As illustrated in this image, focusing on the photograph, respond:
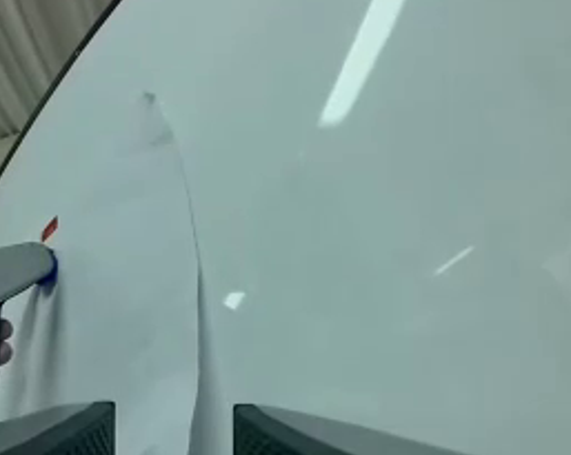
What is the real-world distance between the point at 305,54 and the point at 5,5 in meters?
1.572

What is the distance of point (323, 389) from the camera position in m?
0.129

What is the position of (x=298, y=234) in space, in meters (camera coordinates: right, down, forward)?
(0.006, 0.003, 0.145)

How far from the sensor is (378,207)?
131 millimetres

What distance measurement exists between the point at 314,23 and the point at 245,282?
0.133 meters

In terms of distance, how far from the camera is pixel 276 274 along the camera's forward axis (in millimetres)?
145

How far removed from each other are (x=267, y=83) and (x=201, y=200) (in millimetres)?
68

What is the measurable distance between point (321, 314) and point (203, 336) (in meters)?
0.056

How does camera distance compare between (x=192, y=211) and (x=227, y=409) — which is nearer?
(x=227, y=409)

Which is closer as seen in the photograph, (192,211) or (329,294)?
(329,294)

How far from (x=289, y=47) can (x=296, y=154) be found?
5.9 cm

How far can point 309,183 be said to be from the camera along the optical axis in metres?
0.147

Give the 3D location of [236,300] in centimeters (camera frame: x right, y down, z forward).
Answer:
(-2.1, 3.3, 14.7)

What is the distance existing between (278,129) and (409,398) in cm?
12.5

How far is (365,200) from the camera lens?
0.137 meters

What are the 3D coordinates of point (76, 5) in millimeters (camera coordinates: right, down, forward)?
(-811, -985, 1095)

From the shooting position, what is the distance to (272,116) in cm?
15.9

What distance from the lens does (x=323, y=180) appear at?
147 mm

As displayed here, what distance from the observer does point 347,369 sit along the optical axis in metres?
0.128

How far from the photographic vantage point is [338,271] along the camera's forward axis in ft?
0.452
